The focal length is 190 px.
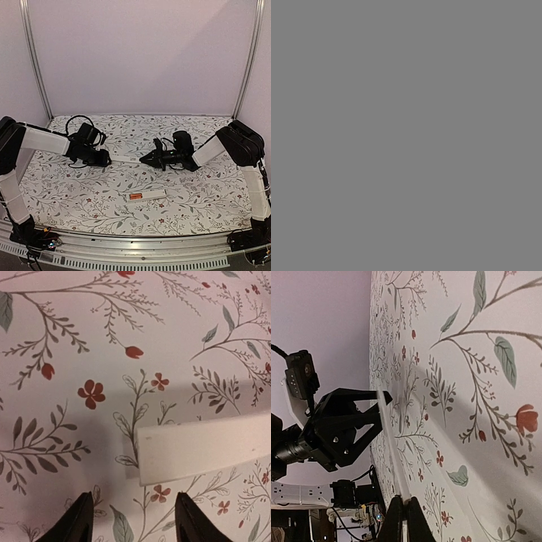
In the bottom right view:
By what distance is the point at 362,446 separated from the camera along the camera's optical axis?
0.222 meters

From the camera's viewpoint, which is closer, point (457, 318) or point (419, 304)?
point (457, 318)

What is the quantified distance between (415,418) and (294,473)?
0.761 meters

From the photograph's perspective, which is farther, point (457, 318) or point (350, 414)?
point (350, 414)

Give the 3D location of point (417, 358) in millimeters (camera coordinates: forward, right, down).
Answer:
(176, 10, -45)

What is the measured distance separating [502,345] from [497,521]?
8.4 cm

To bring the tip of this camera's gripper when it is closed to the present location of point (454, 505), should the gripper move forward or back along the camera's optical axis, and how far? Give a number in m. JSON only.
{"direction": "forward", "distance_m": 0.027}

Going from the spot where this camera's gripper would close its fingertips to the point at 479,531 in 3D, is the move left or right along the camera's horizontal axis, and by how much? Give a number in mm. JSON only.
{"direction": "right", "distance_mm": 44}

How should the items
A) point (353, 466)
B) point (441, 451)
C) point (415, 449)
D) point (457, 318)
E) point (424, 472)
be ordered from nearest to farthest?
1. point (457, 318)
2. point (441, 451)
3. point (424, 472)
4. point (415, 449)
5. point (353, 466)

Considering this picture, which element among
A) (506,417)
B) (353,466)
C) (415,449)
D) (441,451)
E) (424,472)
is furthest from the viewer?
(353,466)

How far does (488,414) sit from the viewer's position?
3.42 inches

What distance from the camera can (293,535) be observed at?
3523 mm

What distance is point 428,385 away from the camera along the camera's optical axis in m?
0.156

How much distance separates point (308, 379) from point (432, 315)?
0.537ft

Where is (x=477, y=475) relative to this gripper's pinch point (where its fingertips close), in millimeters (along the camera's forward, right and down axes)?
(2, 40, -15)

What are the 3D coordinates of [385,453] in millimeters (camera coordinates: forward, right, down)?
(382, -42, 94)

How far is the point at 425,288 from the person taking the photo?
14.0 centimetres

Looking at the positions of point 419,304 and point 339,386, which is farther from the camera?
point 339,386

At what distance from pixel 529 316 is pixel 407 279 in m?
0.172

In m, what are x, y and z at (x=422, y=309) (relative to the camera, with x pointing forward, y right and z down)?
(0.154, 0.014, -0.084)

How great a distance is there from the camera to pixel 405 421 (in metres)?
0.230

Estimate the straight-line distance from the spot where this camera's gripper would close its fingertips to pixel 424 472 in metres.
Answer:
0.084

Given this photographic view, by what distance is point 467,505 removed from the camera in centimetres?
10.4

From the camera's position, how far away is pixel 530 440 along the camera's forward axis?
0.062m

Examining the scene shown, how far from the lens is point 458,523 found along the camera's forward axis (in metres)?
0.114

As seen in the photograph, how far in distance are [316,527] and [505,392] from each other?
4.000 feet

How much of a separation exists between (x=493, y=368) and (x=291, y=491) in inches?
22.40
